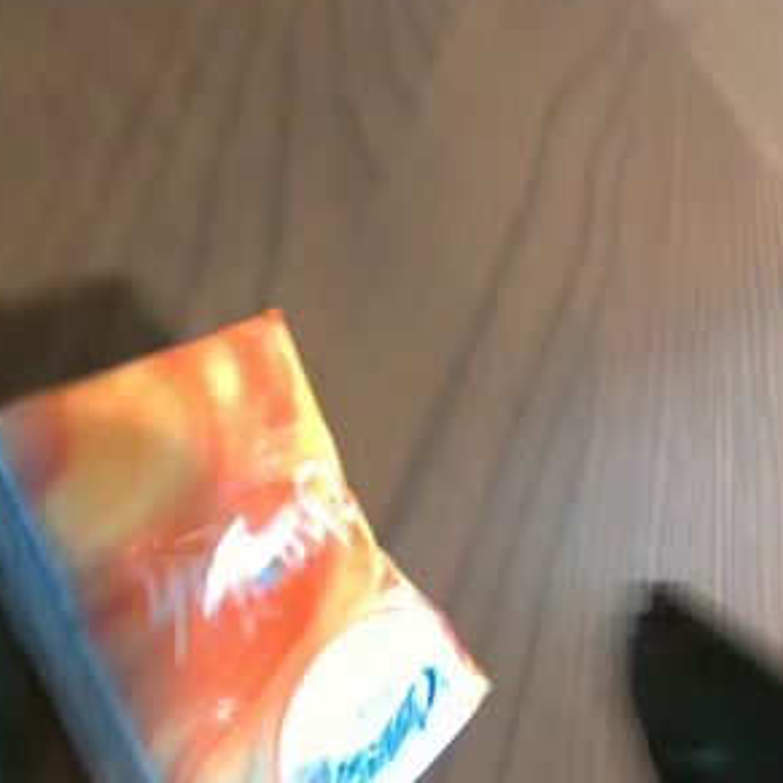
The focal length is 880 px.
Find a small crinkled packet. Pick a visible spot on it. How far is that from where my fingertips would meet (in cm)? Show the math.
Where the fingertips would meet: at (302, 630), depth ≈ 9.5 cm
Small crinkled packet: at (259, 674), depth ≈ 11.3 cm
Forward = object depth - fingertip depth = 11.3 - 9.5 = 1.8 cm
Right of the fingertips ≈ -0.6 cm
Down from the fingertips ≈ 1.2 cm
Distance = √(forward² + right² + down²) = √(1.8² + (-0.6)² + 1.2²) = 2.2 cm
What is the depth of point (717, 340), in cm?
34.8
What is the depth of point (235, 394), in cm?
12.6
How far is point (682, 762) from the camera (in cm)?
7.7
